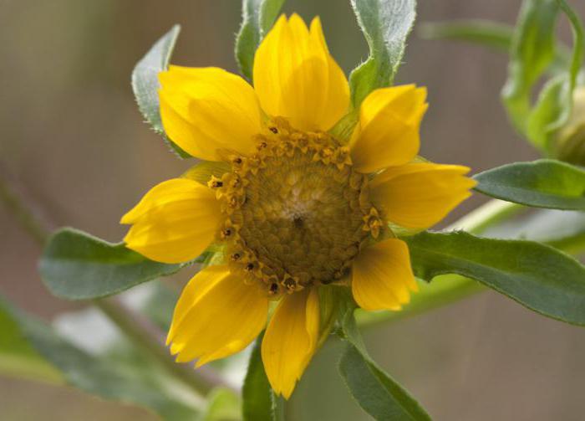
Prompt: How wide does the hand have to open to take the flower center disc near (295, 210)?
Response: 0.015 m

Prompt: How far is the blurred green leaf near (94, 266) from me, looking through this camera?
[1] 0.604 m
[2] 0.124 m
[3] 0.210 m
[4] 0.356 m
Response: 2

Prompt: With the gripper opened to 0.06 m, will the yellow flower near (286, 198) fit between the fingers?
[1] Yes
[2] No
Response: 1

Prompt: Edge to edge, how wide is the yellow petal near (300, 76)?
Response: 0.008 m

